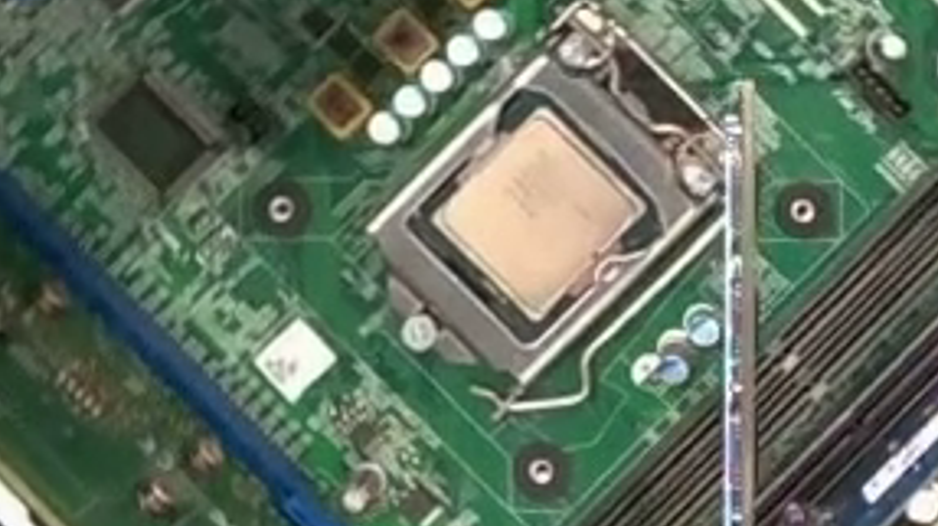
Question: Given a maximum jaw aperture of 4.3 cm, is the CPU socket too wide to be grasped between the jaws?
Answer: Yes.

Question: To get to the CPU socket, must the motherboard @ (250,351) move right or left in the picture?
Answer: Right.

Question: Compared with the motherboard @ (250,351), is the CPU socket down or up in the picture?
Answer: Up.

